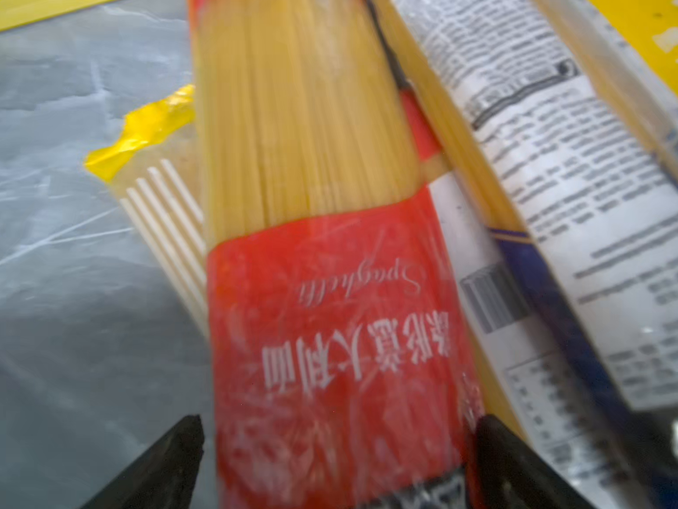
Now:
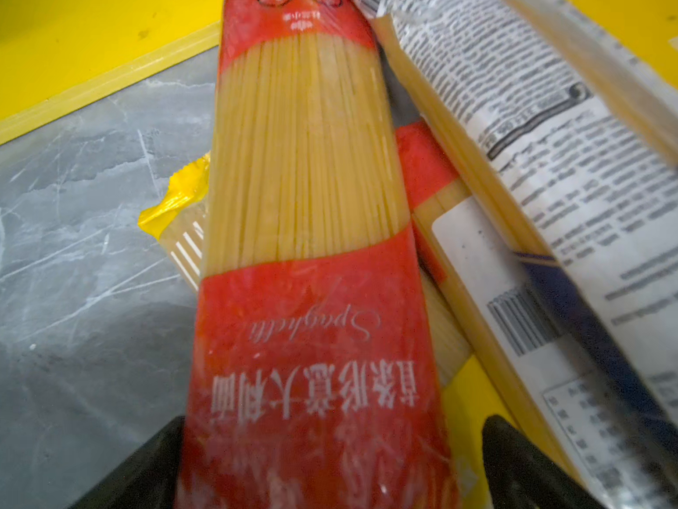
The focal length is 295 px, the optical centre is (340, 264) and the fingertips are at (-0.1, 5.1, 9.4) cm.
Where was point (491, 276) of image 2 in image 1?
[466, 253]
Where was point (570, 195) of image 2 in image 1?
[550, 171]
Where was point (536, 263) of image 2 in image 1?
[511, 240]
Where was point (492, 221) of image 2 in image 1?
[470, 196]
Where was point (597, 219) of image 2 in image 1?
[574, 196]
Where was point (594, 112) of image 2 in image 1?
[580, 90]
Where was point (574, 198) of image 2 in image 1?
[554, 174]
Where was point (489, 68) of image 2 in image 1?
[481, 34]
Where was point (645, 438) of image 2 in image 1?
[598, 415]
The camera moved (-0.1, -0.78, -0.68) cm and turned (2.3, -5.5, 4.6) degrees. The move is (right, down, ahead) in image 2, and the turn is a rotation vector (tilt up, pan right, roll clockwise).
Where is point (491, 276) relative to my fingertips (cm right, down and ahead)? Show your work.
Same point in image 1: (466, 253)
Lens distortion: small
Corrected for the turn = (466, 253) rotated by (-2.3, 5.5, -4.6) degrees = (500, 253)
Disparity in y = 253 - 276 = -23 px
Pixels from centre = 253 - 264 = -11 px
Depth = (focal length * move down - pixels from centre * move ahead) / disparity = (295 * (-0.78) - (-11) * (-0.68)) / (-23) = (-230.1 - 7.48) / (-23) = -237.58 / (-23) = 10.3 cm
Right of the camera = (x - centre x) * depth / focal length = (491 - 340) * 10.3 / 295 = 5.3 cm
Down from the camera = (y - centre y) * depth / focal length = (276 - 264) * 10.3 / 295 = 0.4 cm
Offset = (right, down, depth) - fingertips = (5.3, 0.4, 10.3) - (-0.1, 5.1, 9.4) = (5.4, -4.7, 0.9) cm
Between the fingers? no
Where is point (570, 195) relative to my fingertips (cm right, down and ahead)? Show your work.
Same point in image 1: (550, 171)
Lens distortion: small
Corrected for the turn = (550, 171) rotated by (-2.3, 5.5, -4.6) degrees = (584, 159)
Disparity in y = 159 - 195 = -36 px
Pixels from centre = 159 - 264 = -105 px
Depth = (focal length * move down - pixels from centre * move ahead) / disparity = (295 * (-0.78) - (-105) * (-0.68)) / (-36) = (-230.1 - 71.4) / (-36) = -301.5 / (-36) = 8.4 cm
Right of the camera ~ 6.6 cm
Down from the camera ~ -1.8 cm
Offset = (right, down, depth) - fingertips = (6.6, -1.8, 8.4) - (-0.1, 5.1, 9.4) = (6.7, -6.9, -1.0) cm
Between the fingers? no
